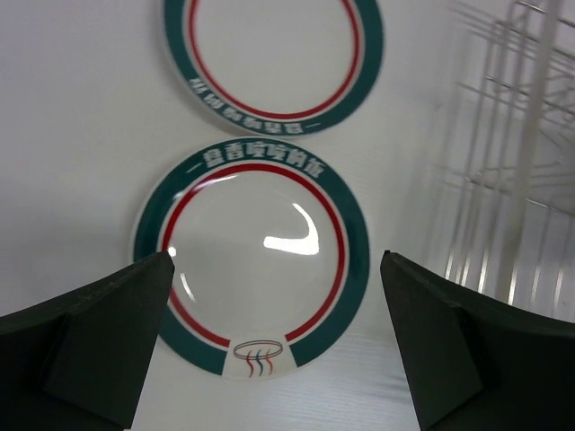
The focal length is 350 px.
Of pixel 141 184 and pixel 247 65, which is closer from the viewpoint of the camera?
pixel 141 184

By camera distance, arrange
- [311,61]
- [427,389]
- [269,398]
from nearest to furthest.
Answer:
[427,389] < [269,398] < [311,61]

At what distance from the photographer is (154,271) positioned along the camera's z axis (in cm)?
12.8

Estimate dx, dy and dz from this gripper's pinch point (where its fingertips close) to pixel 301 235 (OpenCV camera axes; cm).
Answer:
(1.6, -0.1, 16.5)

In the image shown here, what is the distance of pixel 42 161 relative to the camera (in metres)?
0.270

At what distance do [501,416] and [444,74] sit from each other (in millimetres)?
363

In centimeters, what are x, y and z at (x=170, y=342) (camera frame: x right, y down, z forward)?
(-9.3, 9.7, 26.9)

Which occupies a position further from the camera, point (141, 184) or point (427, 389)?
point (141, 184)

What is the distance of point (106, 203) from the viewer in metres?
0.279

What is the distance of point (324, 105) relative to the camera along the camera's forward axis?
321mm

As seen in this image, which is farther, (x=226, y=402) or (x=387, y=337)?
(x=387, y=337)

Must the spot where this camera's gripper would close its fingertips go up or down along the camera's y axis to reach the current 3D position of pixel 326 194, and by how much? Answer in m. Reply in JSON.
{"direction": "up", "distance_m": 0.037}

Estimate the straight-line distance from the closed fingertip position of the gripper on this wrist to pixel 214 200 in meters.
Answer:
0.163

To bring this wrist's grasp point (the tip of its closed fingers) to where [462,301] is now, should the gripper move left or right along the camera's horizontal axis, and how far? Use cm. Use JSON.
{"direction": "right", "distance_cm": 5.0}

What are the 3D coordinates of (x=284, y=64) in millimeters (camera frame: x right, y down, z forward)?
(-6, -137, 318)

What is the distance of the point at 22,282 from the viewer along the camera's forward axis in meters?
0.262

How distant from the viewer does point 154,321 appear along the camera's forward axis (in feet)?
0.418

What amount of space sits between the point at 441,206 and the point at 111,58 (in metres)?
0.327

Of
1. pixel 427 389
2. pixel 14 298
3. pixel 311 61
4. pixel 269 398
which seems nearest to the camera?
pixel 427 389

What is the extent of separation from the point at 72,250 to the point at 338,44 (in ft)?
0.957

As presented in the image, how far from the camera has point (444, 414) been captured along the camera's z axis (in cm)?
8.9

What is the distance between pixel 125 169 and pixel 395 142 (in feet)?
0.806

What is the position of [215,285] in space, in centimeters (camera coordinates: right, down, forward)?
(-6.3, 5.9, 29.4)

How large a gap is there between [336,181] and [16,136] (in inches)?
10.08

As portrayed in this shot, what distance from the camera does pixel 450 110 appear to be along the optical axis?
0.359m

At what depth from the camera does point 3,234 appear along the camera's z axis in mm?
261

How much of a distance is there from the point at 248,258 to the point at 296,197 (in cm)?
6.9
